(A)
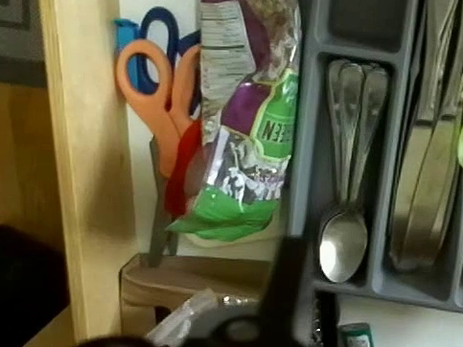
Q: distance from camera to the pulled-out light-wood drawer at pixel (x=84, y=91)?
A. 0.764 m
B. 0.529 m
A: B. 0.529 m
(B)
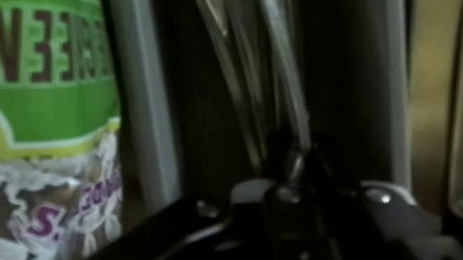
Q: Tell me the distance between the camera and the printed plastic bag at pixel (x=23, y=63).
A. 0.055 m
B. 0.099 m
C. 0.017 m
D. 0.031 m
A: B. 0.099 m
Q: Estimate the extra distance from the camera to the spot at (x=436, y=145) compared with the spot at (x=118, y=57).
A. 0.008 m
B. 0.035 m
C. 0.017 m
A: B. 0.035 m
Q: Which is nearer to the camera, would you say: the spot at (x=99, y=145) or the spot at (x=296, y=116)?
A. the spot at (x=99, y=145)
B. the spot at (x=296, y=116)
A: A. the spot at (x=99, y=145)
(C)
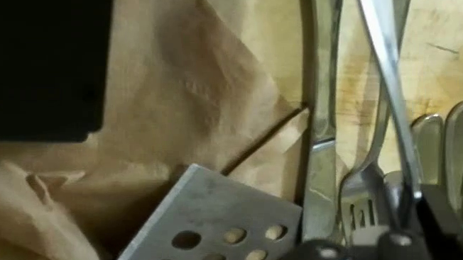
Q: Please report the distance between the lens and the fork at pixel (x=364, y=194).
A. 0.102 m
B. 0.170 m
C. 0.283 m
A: C. 0.283 m
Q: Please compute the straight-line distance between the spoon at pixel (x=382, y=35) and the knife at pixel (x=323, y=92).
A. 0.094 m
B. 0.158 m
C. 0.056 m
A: A. 0.094 m
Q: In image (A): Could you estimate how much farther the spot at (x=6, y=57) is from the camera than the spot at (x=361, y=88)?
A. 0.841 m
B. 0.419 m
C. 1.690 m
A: A. 0.841 m
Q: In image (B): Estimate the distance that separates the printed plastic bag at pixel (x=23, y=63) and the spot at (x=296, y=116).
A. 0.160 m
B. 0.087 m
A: B. 0.087 m
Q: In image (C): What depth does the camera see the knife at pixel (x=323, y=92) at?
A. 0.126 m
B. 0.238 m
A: B. 0.238 m
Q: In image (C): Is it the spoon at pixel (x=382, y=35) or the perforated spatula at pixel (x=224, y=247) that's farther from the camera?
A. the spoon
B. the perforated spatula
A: B. the perforated spatula
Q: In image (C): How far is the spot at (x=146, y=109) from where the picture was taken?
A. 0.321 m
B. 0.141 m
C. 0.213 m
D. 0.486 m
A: C. 0.213 m
